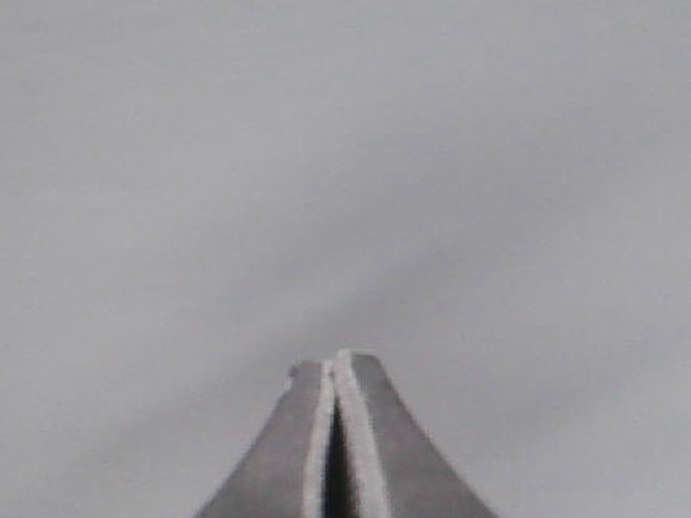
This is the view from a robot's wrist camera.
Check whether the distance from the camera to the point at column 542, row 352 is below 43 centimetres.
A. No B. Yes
B
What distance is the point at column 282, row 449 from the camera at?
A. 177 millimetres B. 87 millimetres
B
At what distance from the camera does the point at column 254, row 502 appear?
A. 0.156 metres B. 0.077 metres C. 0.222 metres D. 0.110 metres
B
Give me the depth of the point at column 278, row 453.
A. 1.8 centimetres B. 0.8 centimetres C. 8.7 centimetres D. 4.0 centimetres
C
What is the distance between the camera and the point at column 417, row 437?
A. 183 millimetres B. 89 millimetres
B
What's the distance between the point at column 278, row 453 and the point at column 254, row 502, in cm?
1.0 centimetres
